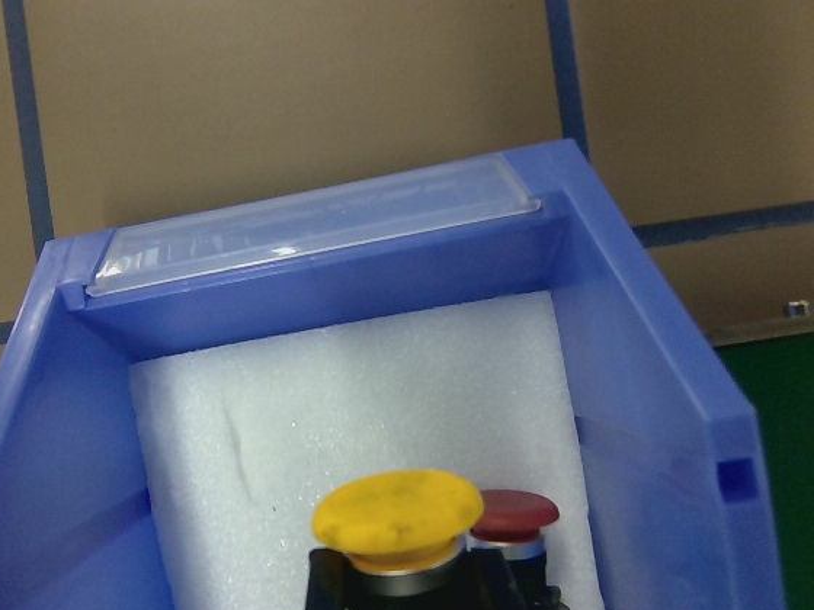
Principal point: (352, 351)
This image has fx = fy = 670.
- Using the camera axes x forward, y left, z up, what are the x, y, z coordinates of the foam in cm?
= (27.5, 4.0, -3.1)
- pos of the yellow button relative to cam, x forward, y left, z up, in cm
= (14.9, -1.1, -3.7)
